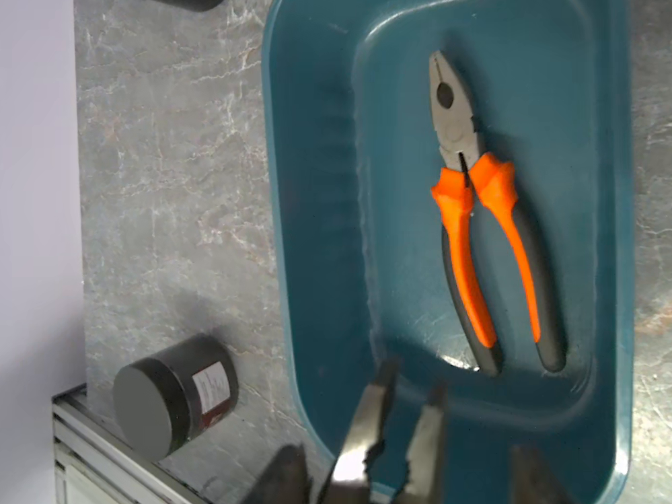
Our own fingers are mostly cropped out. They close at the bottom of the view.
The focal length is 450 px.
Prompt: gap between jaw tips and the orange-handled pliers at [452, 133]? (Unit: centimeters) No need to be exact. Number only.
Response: 17

